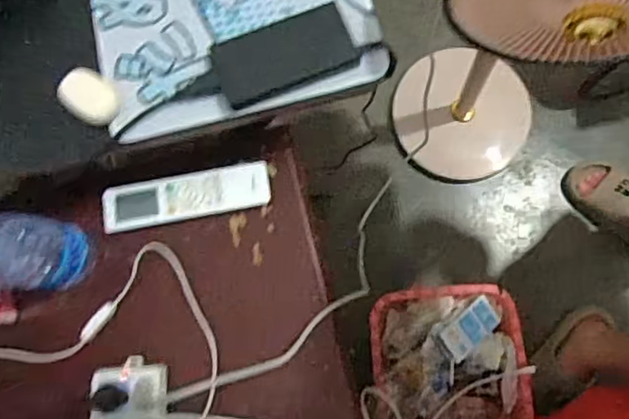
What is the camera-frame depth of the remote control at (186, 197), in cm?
71.1
